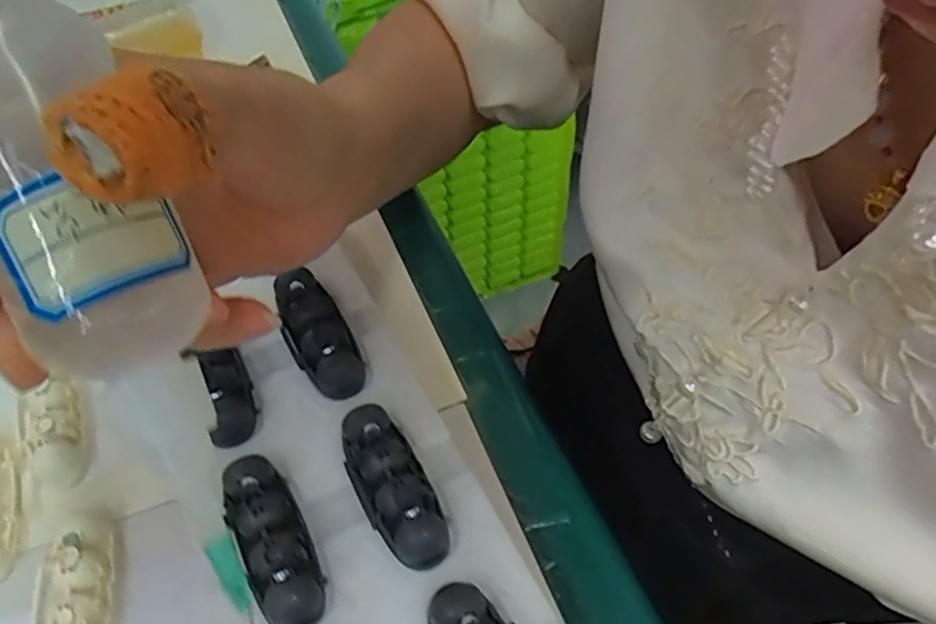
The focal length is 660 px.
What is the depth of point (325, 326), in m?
0.262
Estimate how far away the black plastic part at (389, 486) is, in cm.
23.3
